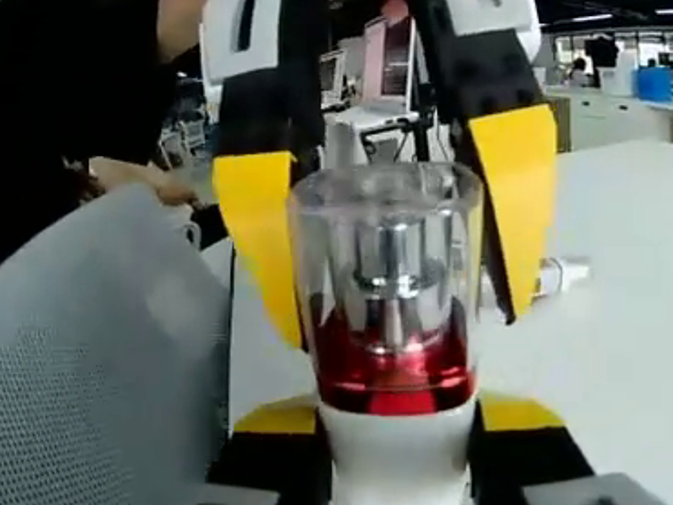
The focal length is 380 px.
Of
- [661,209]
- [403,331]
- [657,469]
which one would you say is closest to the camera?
[403,331]

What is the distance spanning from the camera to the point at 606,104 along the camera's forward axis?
211.0 centimetres

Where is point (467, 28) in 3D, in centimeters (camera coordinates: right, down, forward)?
(3.0, -5.4, 7.6)

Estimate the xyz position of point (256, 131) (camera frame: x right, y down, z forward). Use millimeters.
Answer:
(-19, -28, 86)

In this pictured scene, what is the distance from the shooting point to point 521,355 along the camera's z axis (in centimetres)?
25.3

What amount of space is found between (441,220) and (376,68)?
2.970 feet

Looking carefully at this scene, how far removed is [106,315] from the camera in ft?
0.806

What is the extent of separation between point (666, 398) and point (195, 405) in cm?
33.7

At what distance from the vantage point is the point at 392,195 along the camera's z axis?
0.071 m

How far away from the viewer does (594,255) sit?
350mm

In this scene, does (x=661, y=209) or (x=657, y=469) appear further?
(x=661, y=209)

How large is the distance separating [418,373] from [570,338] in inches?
9.60

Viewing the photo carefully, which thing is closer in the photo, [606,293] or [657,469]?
[657,469]

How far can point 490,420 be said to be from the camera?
83 millimetres

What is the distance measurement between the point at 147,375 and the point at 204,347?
8.9cm

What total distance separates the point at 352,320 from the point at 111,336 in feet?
0.787

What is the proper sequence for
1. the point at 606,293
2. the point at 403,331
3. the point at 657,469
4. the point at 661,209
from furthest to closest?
the point at 661,209, the point at 606,293, the point at 657,469, the point at 403,331

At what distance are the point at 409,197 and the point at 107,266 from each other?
11.45 inches

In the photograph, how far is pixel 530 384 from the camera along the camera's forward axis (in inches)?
8.83

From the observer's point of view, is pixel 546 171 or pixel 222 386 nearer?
pixel 546 171

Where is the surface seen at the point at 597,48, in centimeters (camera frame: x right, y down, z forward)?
(282.0, -227.7, 304.9)

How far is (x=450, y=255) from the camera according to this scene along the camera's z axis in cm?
6.8

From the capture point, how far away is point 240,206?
0.087 meters
